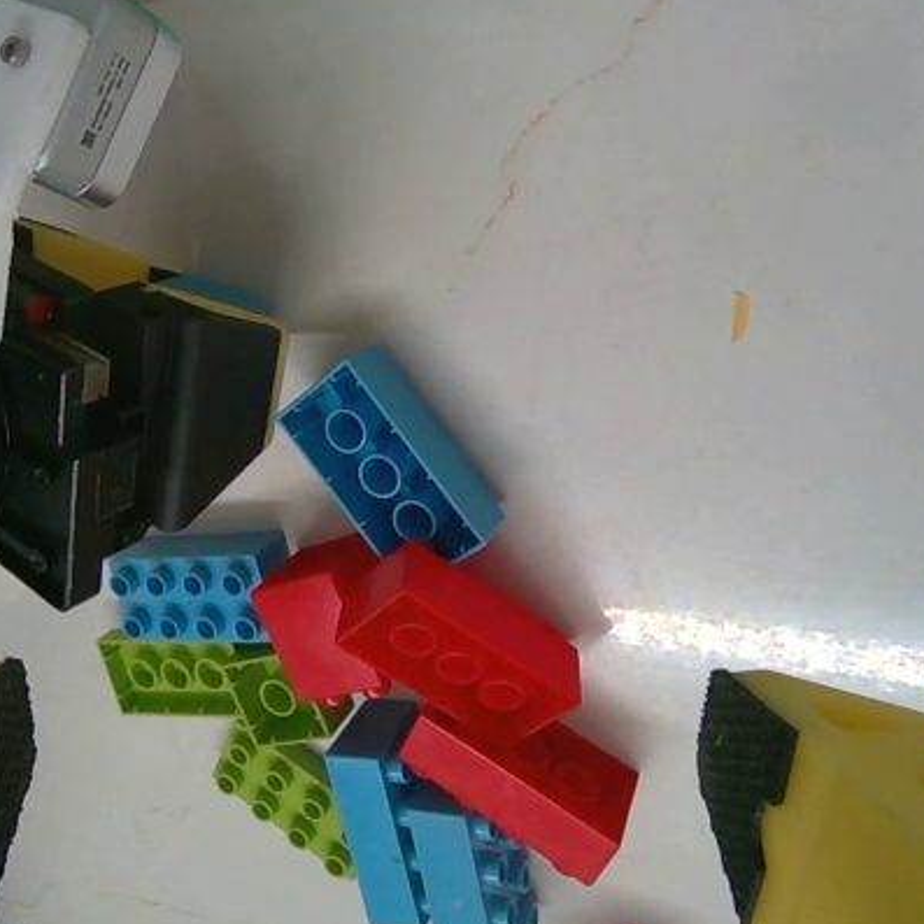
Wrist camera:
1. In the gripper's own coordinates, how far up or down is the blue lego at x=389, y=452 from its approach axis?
down: 6.1 centimeters
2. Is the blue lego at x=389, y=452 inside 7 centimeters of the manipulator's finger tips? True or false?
false
